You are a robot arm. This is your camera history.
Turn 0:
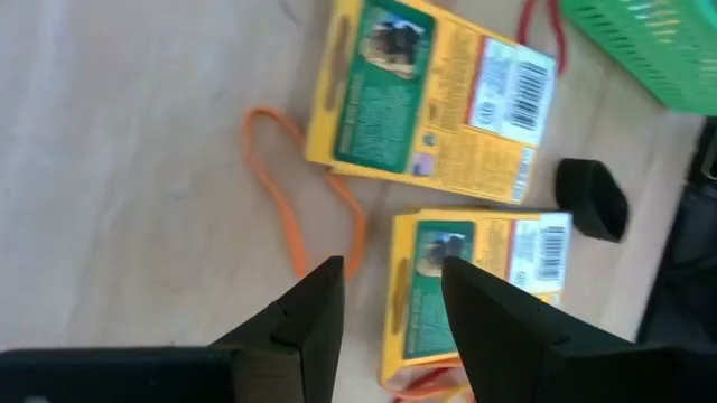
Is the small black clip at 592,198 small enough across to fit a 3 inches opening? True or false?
true
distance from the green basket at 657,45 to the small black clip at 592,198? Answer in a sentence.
It comes to 3.0 inches.
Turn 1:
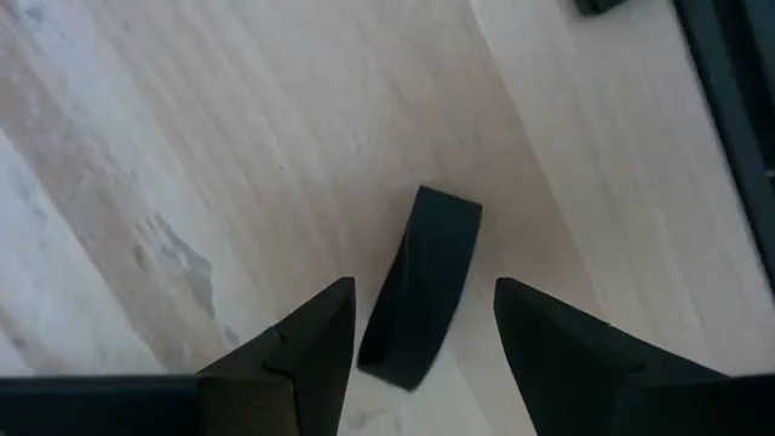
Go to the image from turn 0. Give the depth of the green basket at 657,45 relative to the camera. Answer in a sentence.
The camera is 6.6 inches from the green basket at 657,45.
